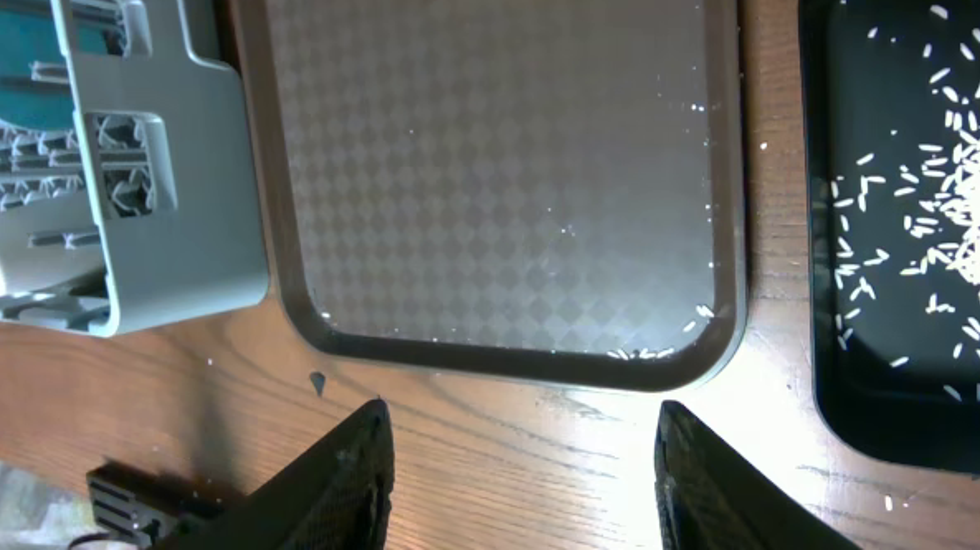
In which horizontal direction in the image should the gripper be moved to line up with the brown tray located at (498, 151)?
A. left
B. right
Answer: A
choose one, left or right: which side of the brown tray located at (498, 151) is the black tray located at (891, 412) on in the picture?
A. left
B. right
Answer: B
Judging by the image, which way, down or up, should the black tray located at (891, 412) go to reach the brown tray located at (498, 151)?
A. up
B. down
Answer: A
